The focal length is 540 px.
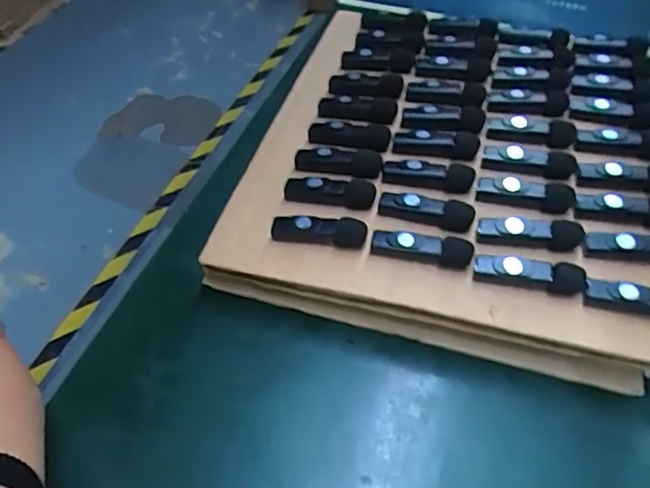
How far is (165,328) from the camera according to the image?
0.368m

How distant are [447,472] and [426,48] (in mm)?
365

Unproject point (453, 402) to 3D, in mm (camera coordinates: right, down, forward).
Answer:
(81, 100, 336)

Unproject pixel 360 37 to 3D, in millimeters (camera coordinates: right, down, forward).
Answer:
(34, -197, 522)

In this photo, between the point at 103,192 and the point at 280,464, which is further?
the point at 103,192

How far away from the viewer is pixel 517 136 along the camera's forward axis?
1.359ft

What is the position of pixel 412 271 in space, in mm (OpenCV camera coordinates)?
(56, 18, 344)

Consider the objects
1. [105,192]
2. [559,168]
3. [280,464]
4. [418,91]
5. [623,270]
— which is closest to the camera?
[280,464]

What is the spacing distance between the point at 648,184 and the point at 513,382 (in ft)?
0.558

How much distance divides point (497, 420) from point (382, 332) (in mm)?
91

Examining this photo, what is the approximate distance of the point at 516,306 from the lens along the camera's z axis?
330 mm

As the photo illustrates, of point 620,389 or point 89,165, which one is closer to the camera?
point 620,389

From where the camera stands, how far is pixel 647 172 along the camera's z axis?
37.6 centimetres

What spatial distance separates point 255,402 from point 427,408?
10.8 cm

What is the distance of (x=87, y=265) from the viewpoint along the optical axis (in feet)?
4.202

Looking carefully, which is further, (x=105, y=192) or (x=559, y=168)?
(x=105, y=192)

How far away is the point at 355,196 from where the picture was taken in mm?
380

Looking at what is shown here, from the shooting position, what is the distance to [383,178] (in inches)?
15.56

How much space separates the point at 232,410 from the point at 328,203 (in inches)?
6.12

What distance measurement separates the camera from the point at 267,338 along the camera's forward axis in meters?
0.368

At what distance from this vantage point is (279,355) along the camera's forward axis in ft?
1.175

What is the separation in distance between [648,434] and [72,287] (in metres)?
1.197

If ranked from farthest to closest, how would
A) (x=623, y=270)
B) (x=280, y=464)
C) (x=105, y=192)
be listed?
(x=105, y=192) > (x=623, y=270) > (x=280, y=464)
